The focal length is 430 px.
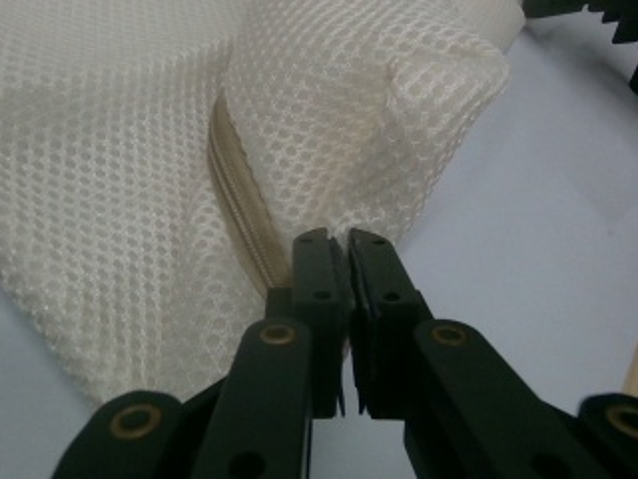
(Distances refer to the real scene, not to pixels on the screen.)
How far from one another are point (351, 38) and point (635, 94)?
1.235 ft

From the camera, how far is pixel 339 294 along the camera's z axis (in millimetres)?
83

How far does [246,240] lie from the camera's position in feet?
0.366

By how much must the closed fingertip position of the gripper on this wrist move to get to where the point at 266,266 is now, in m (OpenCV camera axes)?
(-0.017, -0.001, -0.005)

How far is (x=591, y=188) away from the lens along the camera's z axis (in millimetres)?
274

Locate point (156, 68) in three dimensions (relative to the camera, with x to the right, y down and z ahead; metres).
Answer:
(-0.059, -0.062, 0.153)

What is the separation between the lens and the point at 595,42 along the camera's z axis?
0.404 meters

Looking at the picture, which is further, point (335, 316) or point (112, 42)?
point (112, 42)

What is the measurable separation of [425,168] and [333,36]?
1.91 inches

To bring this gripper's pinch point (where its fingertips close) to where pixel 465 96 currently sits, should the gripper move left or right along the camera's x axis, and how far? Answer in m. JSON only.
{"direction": "right", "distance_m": 0.034}

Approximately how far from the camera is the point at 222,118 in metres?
0.144

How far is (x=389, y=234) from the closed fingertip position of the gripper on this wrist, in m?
0.026

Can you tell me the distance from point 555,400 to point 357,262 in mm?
133

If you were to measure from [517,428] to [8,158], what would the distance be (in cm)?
13.6

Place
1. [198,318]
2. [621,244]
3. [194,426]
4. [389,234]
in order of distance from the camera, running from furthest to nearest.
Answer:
[621,244] > [389,234] > [198,318] > [194,426]

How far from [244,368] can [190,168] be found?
8.8cm

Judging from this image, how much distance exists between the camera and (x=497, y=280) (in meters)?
0.193

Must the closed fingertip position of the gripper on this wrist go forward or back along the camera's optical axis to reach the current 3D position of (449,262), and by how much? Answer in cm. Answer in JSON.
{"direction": "forward", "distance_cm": 7.1}

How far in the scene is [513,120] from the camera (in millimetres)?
267

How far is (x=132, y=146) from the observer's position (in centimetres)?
13.9

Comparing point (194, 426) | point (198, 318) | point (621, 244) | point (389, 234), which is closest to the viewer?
point (194, 426)

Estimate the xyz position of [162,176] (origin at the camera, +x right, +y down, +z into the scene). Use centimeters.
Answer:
(-4.7, -1.9, 12.8)

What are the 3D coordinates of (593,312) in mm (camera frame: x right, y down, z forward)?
(132, 35, 215)

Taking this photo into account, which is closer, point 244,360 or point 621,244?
point 244,360

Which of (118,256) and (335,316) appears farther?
(118,256)

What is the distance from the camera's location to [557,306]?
20.4 centimetres

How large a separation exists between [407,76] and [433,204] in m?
0.092
